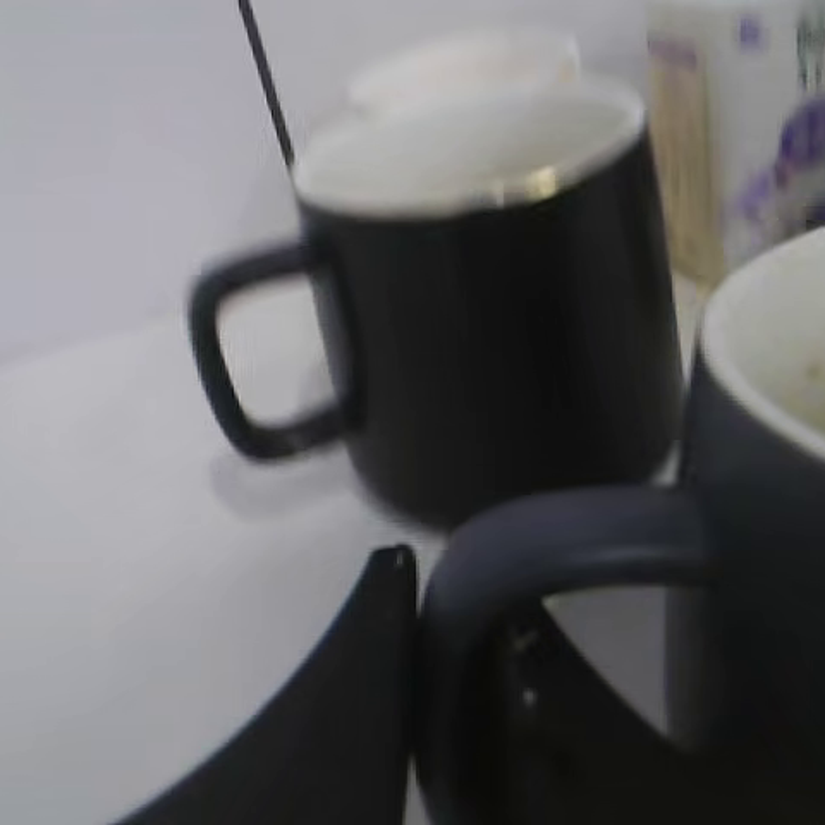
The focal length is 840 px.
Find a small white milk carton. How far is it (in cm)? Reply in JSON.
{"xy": [762, 85], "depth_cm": 24.1}
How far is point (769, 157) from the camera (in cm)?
25.2
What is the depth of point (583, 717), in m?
0.08
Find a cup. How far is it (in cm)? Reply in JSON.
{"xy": [480, 253], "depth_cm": 16.4}
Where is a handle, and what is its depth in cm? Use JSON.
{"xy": [262, 442], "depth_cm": 20.4}
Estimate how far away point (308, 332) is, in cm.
31.2
